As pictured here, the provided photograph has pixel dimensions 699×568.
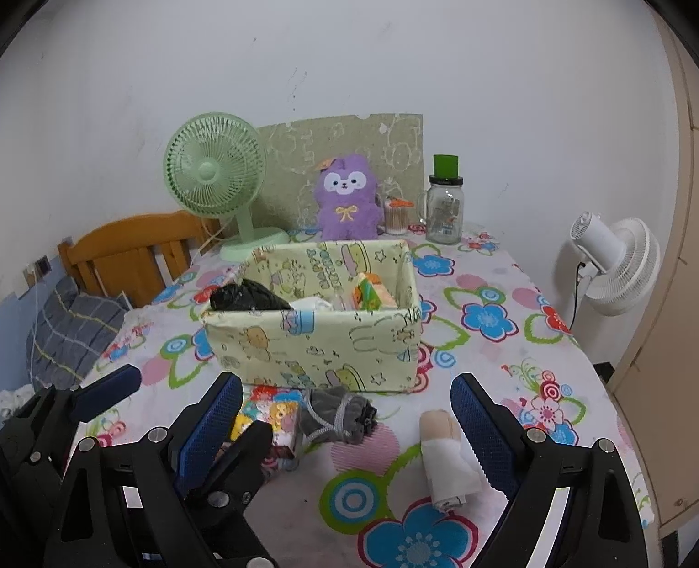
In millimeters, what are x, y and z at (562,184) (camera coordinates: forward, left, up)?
(587, -596, 287)

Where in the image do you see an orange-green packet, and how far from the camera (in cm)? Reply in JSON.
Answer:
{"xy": [369, 297], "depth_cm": 30.6}

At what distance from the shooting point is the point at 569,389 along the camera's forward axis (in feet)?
0.725

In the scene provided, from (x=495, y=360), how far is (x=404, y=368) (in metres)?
0.124

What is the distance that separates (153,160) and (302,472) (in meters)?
0.883

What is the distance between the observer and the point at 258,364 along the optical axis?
25.0 cm

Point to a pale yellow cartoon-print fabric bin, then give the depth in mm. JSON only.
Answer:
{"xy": [312, 333], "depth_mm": 223}

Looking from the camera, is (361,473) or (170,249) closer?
(361,473)

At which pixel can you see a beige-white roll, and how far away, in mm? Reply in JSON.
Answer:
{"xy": [444, 461], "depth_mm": 173}

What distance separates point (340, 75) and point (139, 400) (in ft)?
2.400

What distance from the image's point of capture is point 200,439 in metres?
0.069

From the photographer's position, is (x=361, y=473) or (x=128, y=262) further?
(x=128, y=262)

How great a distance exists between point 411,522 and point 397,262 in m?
0.280

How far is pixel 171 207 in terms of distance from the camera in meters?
0.707

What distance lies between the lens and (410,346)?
8.76 inches

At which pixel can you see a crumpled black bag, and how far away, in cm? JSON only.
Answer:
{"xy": [246, 297], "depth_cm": 23.7}

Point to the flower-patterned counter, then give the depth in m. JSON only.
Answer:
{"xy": [508, 315], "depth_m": 0.346}

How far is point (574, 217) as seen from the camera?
0.622 meters

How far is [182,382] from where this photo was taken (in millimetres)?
281

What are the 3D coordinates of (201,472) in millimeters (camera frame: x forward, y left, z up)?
(65, 47, -59)

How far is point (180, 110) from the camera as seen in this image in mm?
566
